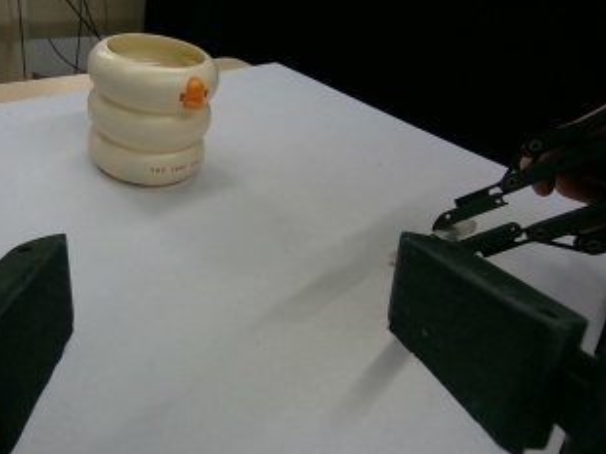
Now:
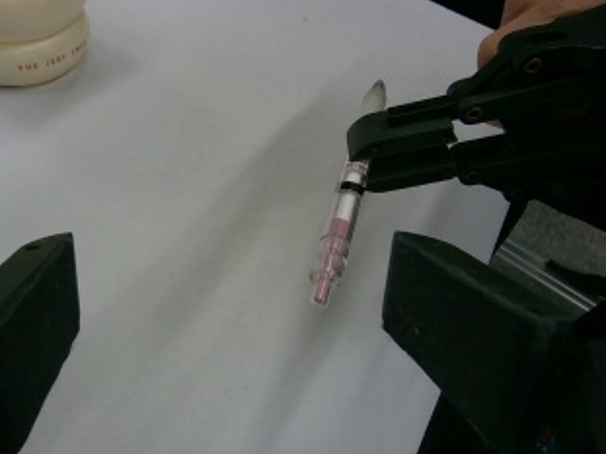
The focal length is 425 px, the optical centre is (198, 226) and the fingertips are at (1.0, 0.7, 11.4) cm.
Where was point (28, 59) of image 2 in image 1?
[159, 164]
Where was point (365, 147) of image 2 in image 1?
[438, 218]
